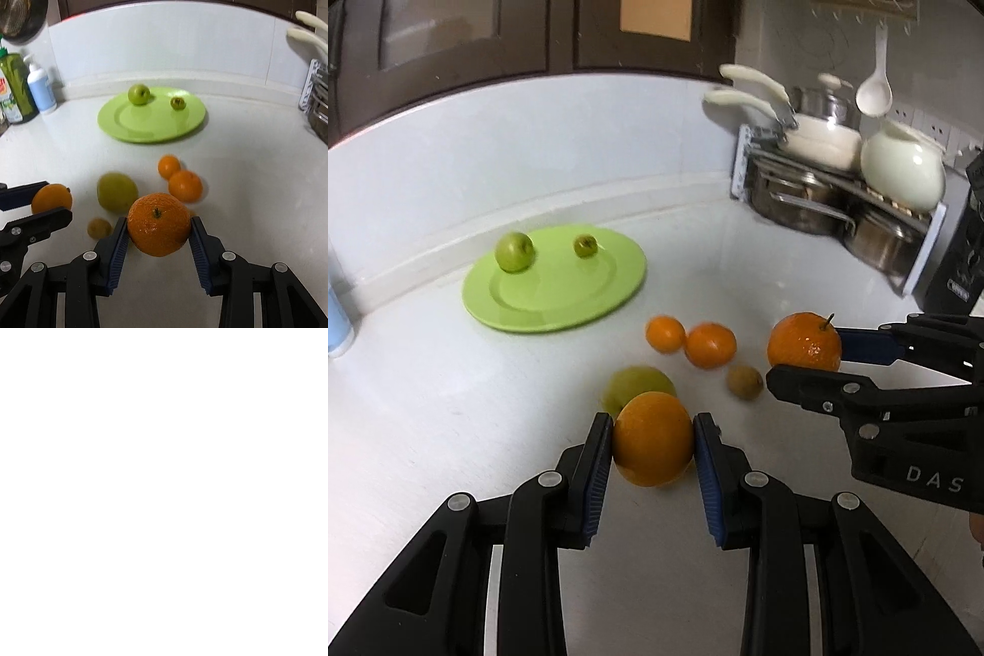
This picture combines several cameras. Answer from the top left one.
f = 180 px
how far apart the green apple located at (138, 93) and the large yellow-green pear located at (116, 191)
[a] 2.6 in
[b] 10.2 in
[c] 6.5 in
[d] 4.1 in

[b]

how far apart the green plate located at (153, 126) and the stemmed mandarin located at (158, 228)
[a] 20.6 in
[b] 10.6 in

[b]

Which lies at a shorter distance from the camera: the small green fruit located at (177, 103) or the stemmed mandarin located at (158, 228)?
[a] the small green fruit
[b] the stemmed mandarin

[b]

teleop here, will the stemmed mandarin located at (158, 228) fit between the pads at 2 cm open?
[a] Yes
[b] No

[b]

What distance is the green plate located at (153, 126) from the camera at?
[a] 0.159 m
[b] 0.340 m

[b]

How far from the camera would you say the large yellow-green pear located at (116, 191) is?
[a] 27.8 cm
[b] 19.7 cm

[b]

